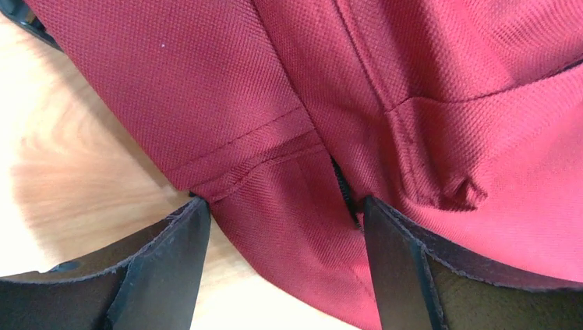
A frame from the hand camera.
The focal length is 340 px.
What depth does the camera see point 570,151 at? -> 0.194 meters
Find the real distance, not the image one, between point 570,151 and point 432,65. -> 0.142 meters
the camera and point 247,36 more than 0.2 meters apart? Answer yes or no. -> no
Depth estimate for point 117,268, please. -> 0.069 meters
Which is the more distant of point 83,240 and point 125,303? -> point 83,240
